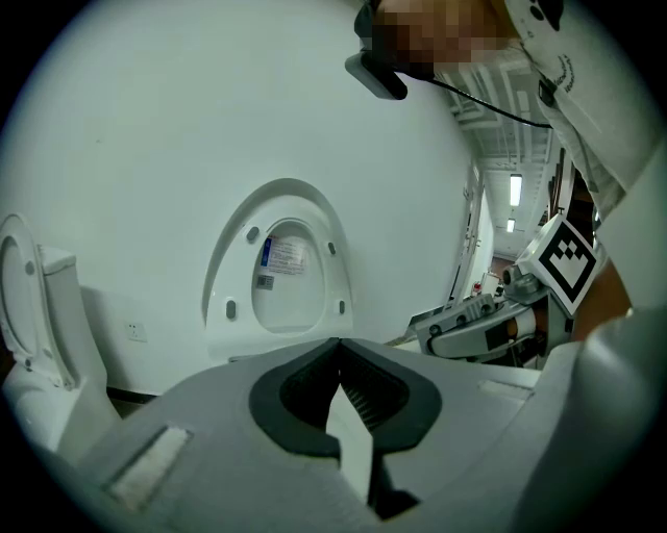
**At what distance from the camera does the raised toilet lid at (278, 272) appear? Tell me briefly.**
Looks like 17.3 inches.

**What is the depth value of the spot at pixel (379, 125)? Tell me briefly.**
Roughly 23.6 inches.

**distance the raised toilet lid at (278, 272) and the spot at pixel (294, 135)
Tell me briefly.**
Straight line: 18.0 inches.

**Depth reading at the spot at pixel (294, 199)? Answer in a sentence.**
That's 17.9 inches.

**Depth of the spot at pixel (237, 350) from the viewer? Tell me briefly.**
Somewhere near 11.7 inches.

